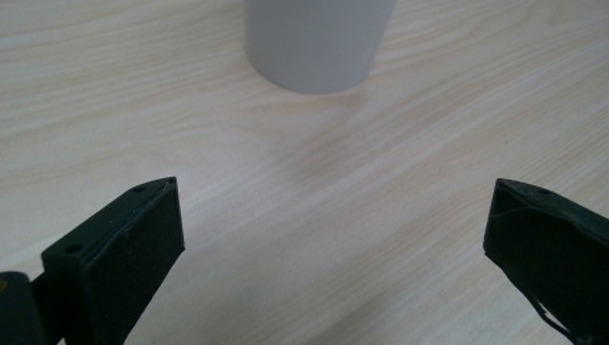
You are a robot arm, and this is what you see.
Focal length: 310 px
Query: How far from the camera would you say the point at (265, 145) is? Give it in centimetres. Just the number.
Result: 16.0
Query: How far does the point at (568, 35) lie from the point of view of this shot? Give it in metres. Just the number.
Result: 0.253
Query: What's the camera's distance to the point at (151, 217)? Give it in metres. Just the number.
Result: 0.072
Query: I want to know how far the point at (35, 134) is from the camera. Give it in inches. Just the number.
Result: 5.8
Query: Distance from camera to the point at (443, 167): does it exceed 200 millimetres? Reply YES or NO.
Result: NO
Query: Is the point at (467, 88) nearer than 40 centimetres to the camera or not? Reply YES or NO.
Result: YES
